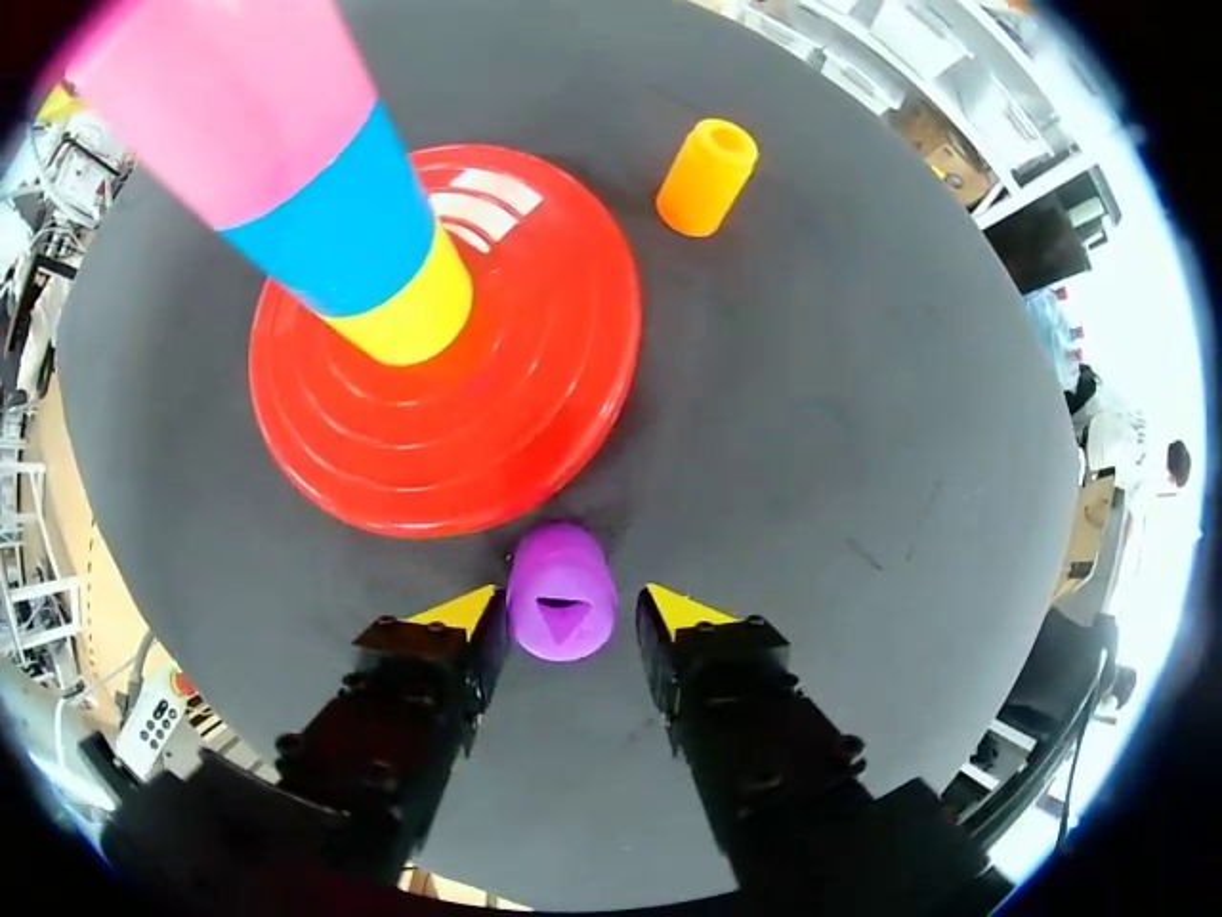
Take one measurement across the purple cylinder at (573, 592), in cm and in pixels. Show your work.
True span ~ 3.1 cm
Edge pixels: (506, 592), (617, 592)
Span in the image = 617 - 506 = 111 px
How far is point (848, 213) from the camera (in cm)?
17.3
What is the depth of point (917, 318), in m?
0.174
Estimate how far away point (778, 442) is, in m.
0.163
